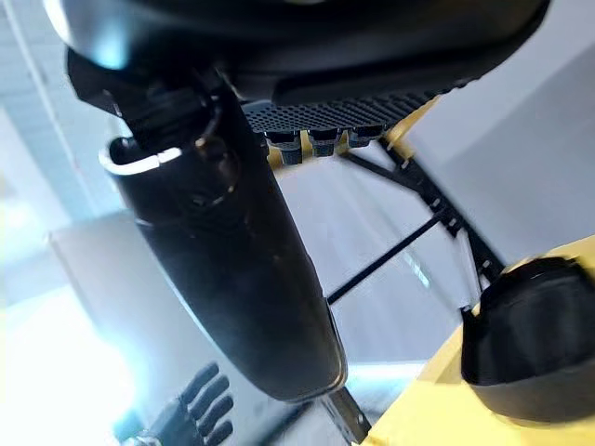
what is distance of point [434, 93] to the camera
Report lengths in inches. Tell me briefly.

Its depth is about 2.0 inches.

Tell me the distance between the camera and point [271, 113]. Report lengths in inches. Tell me briefly.

About 2.4 inches.

Let me know the depth of point [273, 122]. Report lengths in inches. Tell me briefly.

Point [273, 122] sits about 2.7 inches away.

Depth reading at point [409, 92] in inches? Tell me briefly.

Close to 2.0 inches.

Could you estimate how far point [288, 357] is from the camera in inches? Tell me briefly.

The depth is 2.9 inches.

In this picture, how far from the camera is point [282, 289] in inches? Tell me briefly.

2.5 inches or so.

Estimate the camera's range to point [425, 65]. Report lengths in inches. Tell me briefly.

It's about 1.8 inches away.

